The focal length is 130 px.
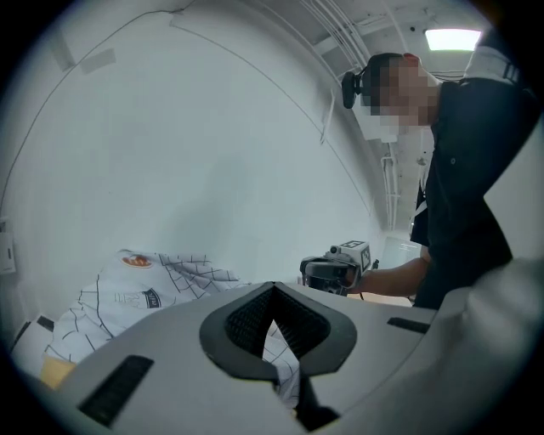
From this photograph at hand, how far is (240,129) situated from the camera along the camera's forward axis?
674mm

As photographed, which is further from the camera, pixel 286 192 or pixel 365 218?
pixel 365 218

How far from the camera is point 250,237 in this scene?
804 millimetres

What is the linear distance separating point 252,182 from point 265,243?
422mm

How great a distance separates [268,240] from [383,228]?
6.099 m

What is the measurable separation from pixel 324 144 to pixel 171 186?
4.615ft

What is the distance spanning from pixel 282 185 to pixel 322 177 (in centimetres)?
57.1

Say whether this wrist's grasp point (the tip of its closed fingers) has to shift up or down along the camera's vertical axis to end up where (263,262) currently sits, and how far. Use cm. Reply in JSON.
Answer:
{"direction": "down", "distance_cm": 26.7}

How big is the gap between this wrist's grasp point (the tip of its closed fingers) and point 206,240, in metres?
0.634

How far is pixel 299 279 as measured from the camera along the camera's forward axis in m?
1.097

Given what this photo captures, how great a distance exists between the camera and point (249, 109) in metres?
0.684

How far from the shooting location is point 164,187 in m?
0.482

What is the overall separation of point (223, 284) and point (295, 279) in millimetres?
827

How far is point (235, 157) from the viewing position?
683 millimetres

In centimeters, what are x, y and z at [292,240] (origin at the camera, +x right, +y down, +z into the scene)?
(17.6, 18.4, 105.7)

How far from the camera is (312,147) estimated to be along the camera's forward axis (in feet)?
3.588

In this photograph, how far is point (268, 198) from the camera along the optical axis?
0.859 m

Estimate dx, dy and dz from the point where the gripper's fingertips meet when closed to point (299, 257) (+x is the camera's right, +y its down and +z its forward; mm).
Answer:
(249, 314, 1031)

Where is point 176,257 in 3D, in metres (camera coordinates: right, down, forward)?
(-0.460, 0.192, 0.523)

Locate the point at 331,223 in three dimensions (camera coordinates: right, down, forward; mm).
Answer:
(725, 69, 1464)

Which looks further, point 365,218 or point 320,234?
point 365,218

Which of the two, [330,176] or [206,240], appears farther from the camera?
[330,176]

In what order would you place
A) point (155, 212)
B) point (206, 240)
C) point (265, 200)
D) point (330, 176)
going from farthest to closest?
point (330, 176), point (265, 200), point (206, 240), point (155, 212)

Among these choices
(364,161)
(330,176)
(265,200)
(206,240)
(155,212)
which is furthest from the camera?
(364,161)

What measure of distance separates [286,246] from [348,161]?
63.57 inches

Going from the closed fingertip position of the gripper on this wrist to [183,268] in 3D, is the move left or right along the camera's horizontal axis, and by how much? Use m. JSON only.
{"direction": "left", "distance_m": 0.412}

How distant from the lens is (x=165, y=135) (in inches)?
17.31
